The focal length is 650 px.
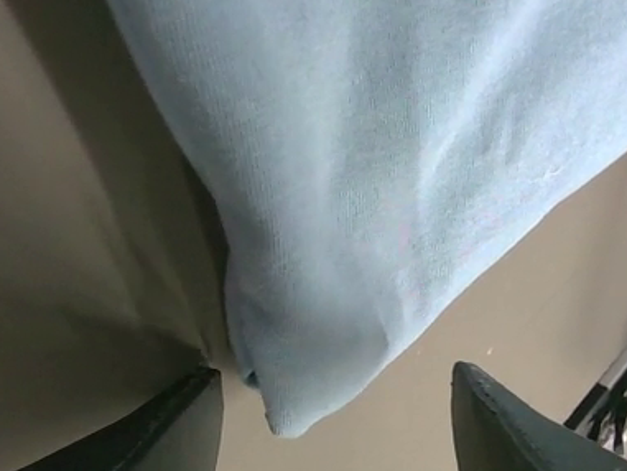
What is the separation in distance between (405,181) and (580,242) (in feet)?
0.639

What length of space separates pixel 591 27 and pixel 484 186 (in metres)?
0.043

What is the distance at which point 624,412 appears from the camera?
53.0 centimetres

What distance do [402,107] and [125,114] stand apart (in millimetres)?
52

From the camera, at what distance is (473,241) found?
158mm

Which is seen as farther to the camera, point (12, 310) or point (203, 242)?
point (203, 242)

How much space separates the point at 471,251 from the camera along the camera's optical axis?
16.0cm

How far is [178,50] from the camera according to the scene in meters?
0.092

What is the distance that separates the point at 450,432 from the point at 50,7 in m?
0.247

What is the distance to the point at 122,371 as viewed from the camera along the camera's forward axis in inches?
5.03

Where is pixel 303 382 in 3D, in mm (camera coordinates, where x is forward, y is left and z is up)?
(137, 2, -32)

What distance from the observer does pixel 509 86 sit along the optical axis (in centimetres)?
14.5

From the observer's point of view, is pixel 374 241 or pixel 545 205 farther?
pixel 545 205

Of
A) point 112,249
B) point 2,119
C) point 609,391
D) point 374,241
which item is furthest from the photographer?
point 609,391

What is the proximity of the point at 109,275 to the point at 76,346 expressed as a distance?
1.5cm

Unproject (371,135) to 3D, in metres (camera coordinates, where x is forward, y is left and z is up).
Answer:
(0.124, -0.011, 0.019)

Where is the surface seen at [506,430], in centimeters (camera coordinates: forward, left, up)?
(9.7, -3.0, -3.0)

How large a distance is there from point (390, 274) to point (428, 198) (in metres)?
0.019

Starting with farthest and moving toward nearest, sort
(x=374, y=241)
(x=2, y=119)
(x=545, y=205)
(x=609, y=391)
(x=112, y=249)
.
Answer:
1. (x=609, y=391)
2. (x=545, y=205)
3. (x=374, y=241)
4. (x=112, y=249)
5. (x=2, y=119)

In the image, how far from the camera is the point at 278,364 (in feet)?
0.431

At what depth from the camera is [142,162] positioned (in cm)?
11.1

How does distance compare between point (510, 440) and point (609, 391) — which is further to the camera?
point (609, 391)

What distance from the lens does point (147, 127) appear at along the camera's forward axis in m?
0.110
